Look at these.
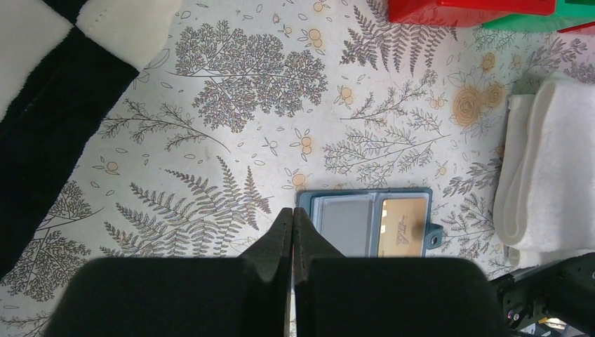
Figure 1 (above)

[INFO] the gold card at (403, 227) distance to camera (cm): 32
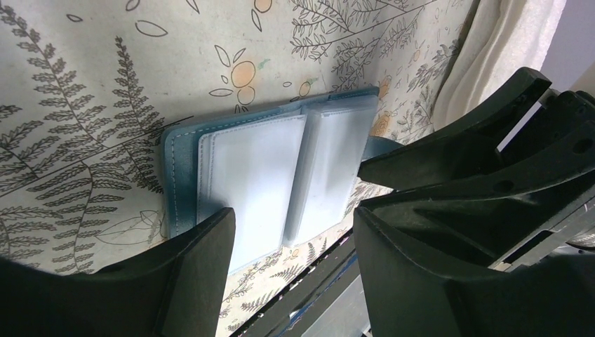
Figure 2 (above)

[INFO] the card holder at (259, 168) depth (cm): 15
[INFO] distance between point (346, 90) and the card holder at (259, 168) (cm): 8
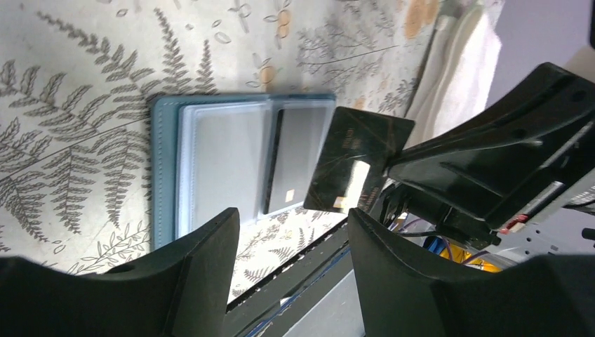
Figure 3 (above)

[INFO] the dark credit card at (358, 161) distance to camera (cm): 21
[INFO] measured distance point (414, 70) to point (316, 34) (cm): 20
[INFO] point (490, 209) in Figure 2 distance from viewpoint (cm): 16
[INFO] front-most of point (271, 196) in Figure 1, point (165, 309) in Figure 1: point (165, 309) in Figure 1
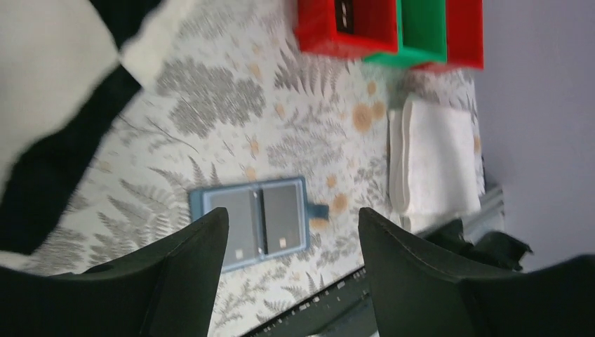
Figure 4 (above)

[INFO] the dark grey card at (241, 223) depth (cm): 37
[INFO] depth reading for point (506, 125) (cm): 71
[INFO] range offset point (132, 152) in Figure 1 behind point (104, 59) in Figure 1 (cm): 8
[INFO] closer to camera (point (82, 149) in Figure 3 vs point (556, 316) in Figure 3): point (556, 316) in Figure 3
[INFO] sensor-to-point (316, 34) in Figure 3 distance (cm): 22
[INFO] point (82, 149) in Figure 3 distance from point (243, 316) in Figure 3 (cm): 23
